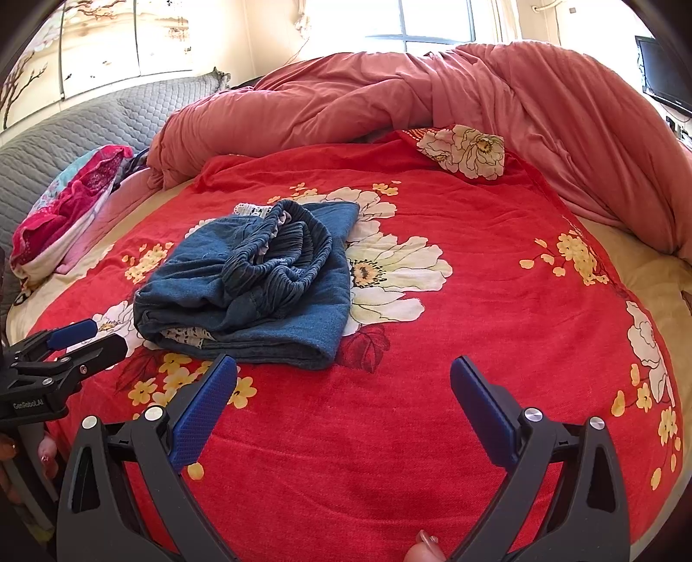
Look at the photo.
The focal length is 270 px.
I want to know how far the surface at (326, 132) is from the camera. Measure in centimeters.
~50.2 cm
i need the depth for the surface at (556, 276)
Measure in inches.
~7.8 in
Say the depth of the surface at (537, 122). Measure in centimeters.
~32.0 cm
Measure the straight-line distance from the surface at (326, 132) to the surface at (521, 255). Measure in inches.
~18.1 in
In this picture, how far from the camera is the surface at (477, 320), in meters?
~0.179 m
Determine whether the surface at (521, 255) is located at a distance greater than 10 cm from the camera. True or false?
true
